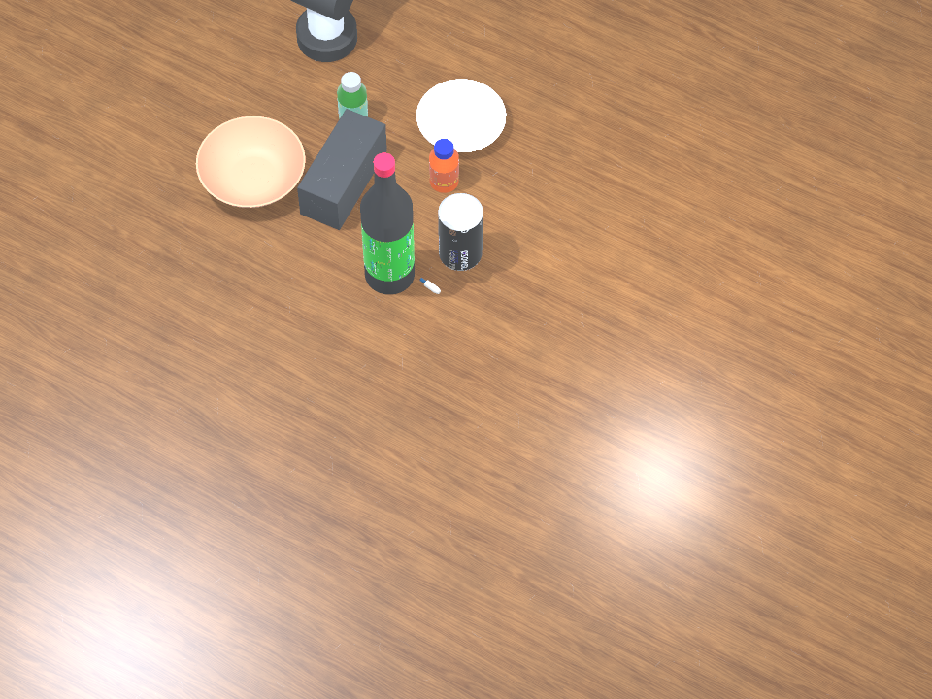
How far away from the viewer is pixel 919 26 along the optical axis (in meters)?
3.58

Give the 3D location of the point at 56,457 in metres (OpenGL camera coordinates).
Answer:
(-0.592, -0.157, -3.195)

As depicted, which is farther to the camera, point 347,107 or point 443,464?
point 347,107

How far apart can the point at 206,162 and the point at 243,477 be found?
0.53 metres

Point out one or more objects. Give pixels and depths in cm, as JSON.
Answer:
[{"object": "bottle", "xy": [444, 166], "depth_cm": 336.2}]

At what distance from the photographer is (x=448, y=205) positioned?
3265 millimetres

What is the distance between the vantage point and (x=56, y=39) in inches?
140.23

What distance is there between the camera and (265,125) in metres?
3.44

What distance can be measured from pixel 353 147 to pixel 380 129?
5.1 centimetres

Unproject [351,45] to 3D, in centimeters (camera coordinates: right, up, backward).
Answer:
(-18.3, 48.7, -353.5)

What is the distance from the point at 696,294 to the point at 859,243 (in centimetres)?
27.1

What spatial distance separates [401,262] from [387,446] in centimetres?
27.5

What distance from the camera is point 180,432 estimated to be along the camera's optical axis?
321.6 centimetres

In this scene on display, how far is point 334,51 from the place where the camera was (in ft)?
11.54

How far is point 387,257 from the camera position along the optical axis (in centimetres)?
323.8

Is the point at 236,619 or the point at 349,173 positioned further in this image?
the point at 349,173

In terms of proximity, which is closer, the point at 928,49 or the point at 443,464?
the point at 443,464

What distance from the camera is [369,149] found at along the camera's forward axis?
336.8cm
